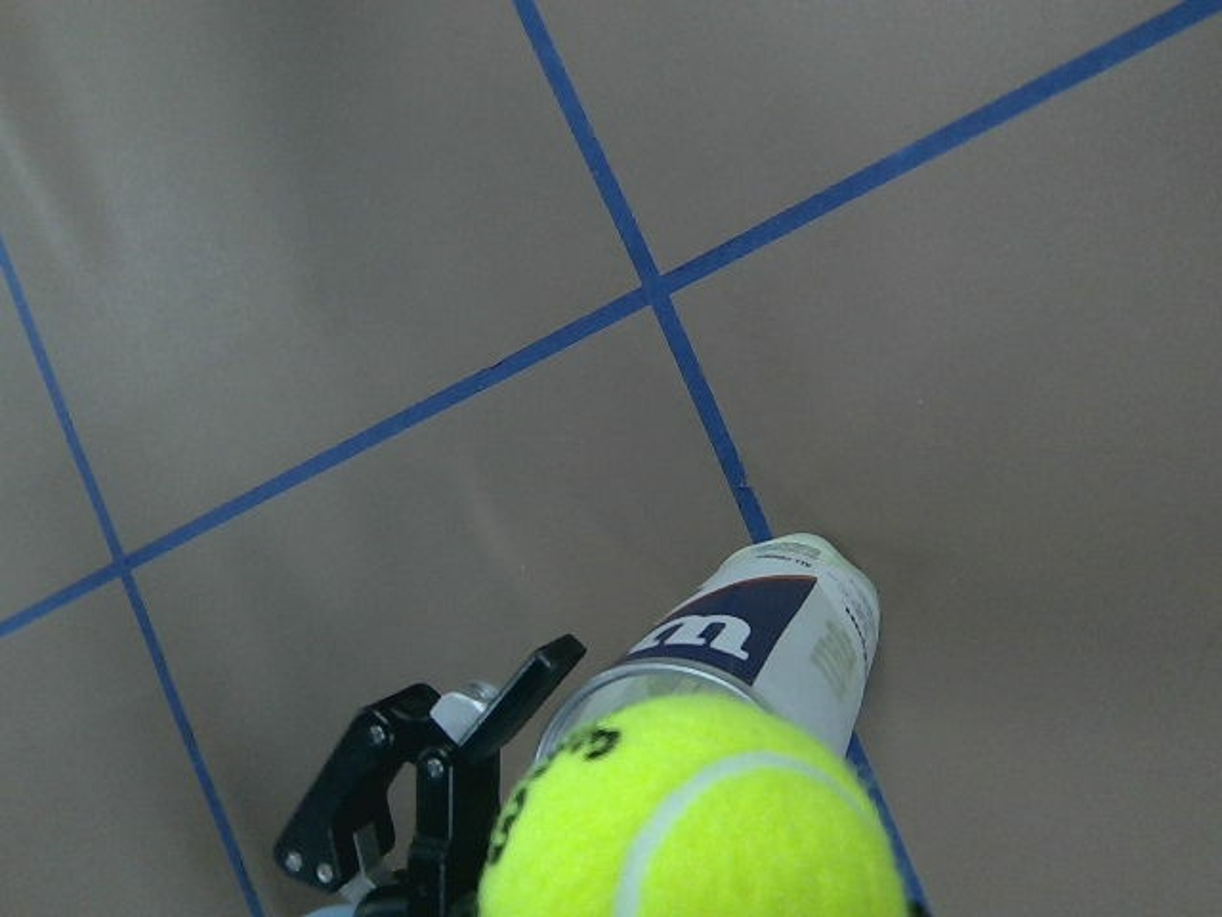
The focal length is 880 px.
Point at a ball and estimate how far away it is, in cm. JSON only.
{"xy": [680, 807], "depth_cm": 11.3}
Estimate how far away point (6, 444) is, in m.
0.58
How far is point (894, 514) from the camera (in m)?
0.39
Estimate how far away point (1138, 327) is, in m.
0.35
